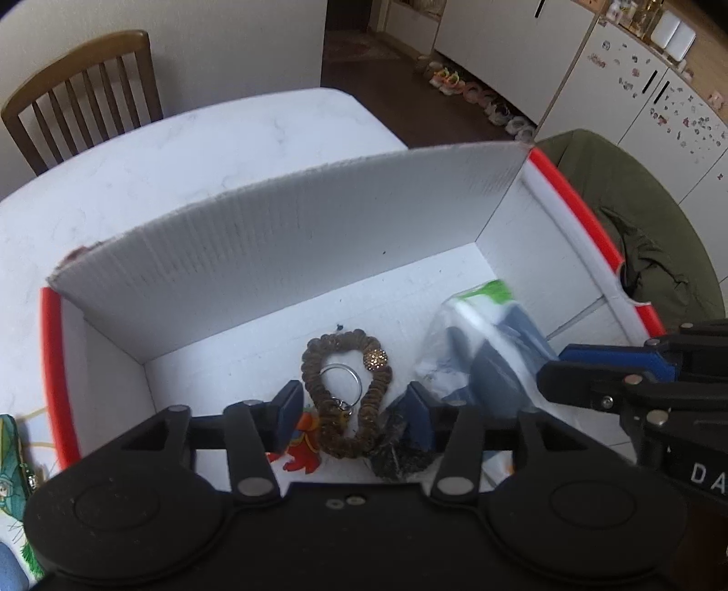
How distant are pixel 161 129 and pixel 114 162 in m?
0.066

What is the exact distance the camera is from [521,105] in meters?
1.504

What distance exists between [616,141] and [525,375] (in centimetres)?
171.0

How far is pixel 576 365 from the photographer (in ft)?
0.367

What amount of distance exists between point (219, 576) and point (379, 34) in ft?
10.154

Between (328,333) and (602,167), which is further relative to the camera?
(602,167)

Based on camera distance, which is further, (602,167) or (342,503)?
(602,167)

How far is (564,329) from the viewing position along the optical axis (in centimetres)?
20.7

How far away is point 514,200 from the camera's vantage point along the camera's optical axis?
0.211 metres

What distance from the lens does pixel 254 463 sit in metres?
0.068

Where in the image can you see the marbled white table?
(205,146)

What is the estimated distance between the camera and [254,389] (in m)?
0.199

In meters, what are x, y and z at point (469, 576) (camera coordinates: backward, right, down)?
(-0.037, 0.017, 0.040)

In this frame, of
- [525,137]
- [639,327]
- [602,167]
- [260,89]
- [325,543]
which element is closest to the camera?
[325,543]

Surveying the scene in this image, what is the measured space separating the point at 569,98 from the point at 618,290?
68.83 inches

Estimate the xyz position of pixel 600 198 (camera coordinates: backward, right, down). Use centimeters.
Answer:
(-43.3, 40.3, -18.4)

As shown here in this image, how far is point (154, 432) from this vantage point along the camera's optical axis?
0.078m

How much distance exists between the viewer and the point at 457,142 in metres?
1.568

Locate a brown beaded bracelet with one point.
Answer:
(378, 396)

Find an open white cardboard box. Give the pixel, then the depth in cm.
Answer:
(296,255), 18.2 cm
